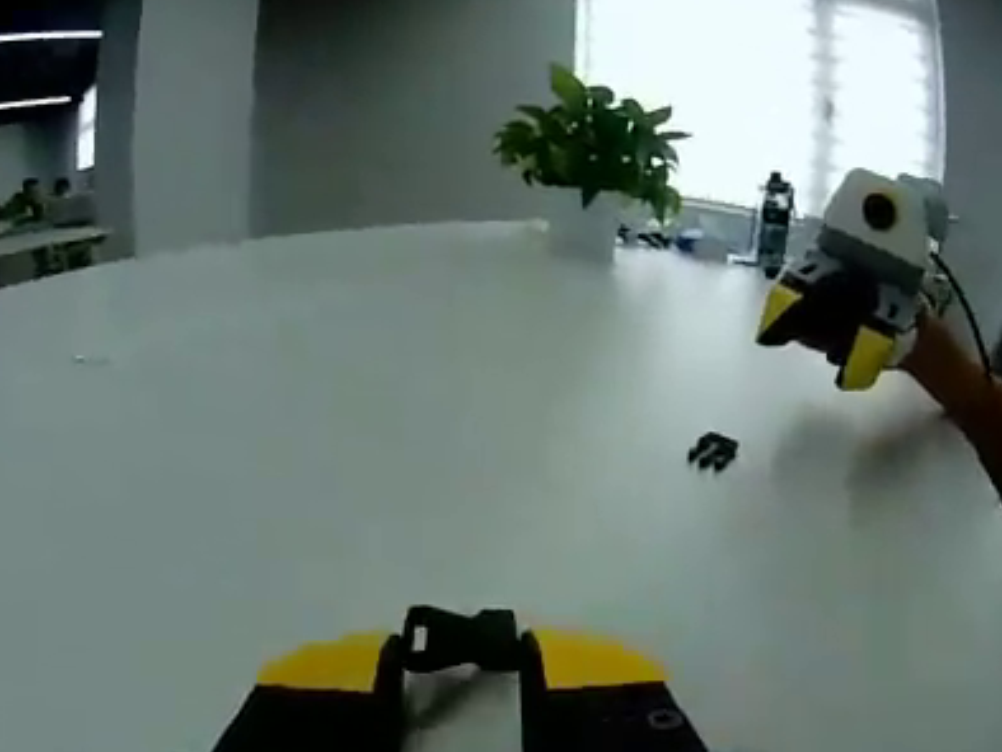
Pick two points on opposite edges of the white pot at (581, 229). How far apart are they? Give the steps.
Actual span ≈ 13.1 cm
Edge pixels: (548, 221), (617, 230)
Apparent span = sqrt((617 - 548)^2 + (230 - 221)^2) = 70 px
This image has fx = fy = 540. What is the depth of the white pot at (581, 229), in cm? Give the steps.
Depth = focal length * actual span / apparent span = 540 * 13.1 / 70 = 101.1 cm
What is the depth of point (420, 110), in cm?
275.5
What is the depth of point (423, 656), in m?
0.121
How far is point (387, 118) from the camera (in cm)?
289.2
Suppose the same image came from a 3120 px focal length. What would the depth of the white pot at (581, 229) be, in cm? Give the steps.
Depth = focal length * actual span / apparent span = 3120 * 13.1 / 70 = 583.9 cm
